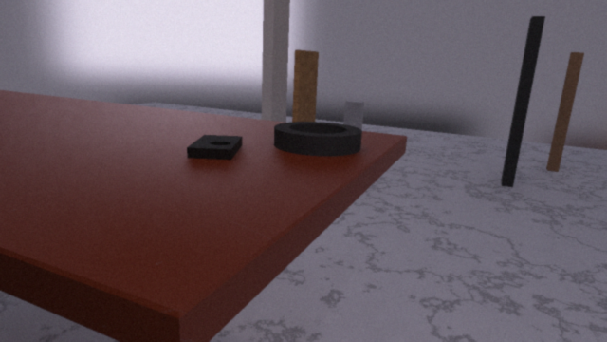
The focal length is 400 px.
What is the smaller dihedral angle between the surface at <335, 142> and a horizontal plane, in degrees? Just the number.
90
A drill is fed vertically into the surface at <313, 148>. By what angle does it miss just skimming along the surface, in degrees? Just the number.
0
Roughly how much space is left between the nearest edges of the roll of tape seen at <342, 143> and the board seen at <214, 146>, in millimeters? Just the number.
41
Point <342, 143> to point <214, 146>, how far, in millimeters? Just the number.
151
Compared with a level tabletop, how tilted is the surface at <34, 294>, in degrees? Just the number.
90
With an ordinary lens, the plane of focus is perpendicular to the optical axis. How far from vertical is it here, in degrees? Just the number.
15
